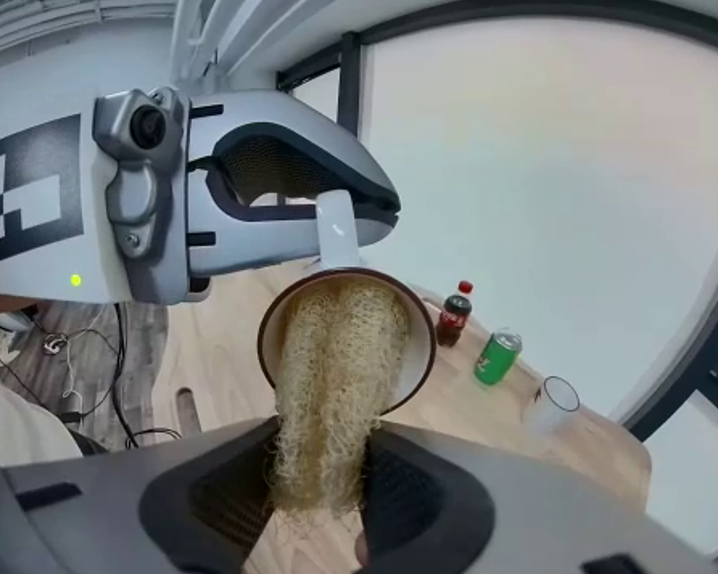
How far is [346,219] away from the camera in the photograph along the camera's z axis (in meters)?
0.10

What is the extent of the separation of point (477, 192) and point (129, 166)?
1008mm

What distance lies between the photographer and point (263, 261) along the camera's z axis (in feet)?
0.34

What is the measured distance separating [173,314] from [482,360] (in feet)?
2.42

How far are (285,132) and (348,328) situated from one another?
0.09 metres

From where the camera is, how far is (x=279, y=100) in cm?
9.6

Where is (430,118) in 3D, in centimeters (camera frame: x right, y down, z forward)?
(31.8, -70.0, 91.2)

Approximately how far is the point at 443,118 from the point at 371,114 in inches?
17.23

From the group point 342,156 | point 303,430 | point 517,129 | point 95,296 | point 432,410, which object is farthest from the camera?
point 517,129

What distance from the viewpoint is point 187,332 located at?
1.537ft

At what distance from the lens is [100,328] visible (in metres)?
1.35

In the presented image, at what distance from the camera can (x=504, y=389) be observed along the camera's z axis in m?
0.46

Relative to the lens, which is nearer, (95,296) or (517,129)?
(95,296)

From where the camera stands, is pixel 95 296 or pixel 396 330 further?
pixel 396 330

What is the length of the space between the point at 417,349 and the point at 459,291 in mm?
455

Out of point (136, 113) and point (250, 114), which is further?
point (250, 114)

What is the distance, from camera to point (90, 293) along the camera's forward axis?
5.2 cm

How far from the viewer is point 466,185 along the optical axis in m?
0.89

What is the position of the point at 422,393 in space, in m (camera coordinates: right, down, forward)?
(0.126, 0.201, 0.444)

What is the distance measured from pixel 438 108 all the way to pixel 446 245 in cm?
56.5

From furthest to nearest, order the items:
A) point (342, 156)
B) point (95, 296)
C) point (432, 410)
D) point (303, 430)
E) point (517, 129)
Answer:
point (517, 129), point (432, 410), point (342, 156), point (303, 430), point (95, 296)

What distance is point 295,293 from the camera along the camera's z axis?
0.11 m

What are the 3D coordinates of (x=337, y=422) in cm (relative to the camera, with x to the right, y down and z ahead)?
(-0.7, 5.3, 8.8)
